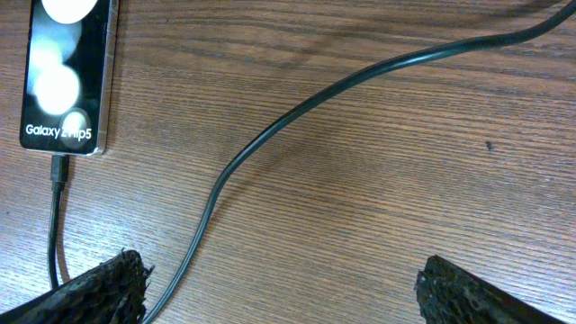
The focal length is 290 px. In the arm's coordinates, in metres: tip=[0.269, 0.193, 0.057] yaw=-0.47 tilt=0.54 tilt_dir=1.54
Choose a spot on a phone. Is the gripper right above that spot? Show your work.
Phone: pixel (73, 23)
Going straight down, the gripper lands at: (316, 232)
Error right in the picture ≈ -0.165 m
Error up in the picture ≈ 0.134 m
Picture right, in the arm's axes = (cos(yaw), sin(yaw)) = (cos(-0.47), sin(-0.47)) = (0.892, -0.453)
Picture up, in the arm's axes = (-sin(yaw), cos(yaw)) = (0.453, 0.892)
Move = error right · picture right + error up · picture up = -0.165 · (0.892, -0.453) + 0.134 · (0.453, 0.892) = (-0.086, 0.194) m
New position = tip + move = (0.269, 0.193) + (-0.086, 0.194) = (0.183, 0.387) m
Distance to move = √((-0.086)² + 0.194²) = 0.212 m
Lined up (within 0.02 m)? 0.212 ≥ 0.02, so no
